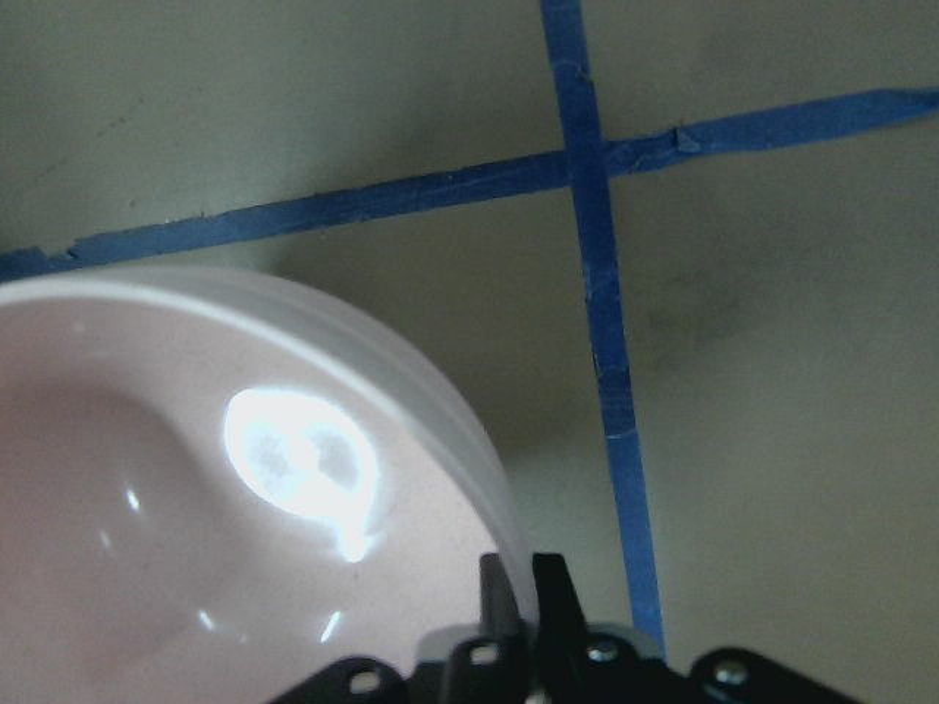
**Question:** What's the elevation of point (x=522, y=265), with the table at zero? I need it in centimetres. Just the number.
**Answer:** 0.0

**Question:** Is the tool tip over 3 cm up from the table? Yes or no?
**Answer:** Yes.

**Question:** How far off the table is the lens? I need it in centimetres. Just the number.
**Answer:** 19.0

